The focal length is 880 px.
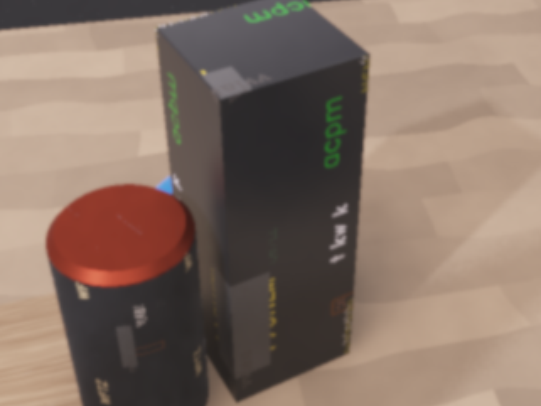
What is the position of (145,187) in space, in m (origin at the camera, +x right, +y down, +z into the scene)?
(-0.058, -0.007, 0.406)

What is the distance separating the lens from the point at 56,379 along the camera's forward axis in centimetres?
47.5

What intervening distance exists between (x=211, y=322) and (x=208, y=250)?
0.177 ft

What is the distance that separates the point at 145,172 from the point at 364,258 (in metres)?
0.171

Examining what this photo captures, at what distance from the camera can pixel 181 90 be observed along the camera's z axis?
1.248 feet

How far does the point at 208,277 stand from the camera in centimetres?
43.6

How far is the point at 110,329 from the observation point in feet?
1.251

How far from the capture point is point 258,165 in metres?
0.372

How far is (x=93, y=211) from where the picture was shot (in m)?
0.393

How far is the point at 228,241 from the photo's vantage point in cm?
39.0

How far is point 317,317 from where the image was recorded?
456mm

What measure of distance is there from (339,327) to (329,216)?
0.273ft

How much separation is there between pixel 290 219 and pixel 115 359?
101 millimetres

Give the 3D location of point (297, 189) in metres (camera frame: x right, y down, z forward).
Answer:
(0.012, -0.006, 0.392)

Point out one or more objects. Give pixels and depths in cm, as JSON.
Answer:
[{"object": "box", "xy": [268, 181], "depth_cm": 38.1}, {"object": "can", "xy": [132, 312], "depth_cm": 37.5}]
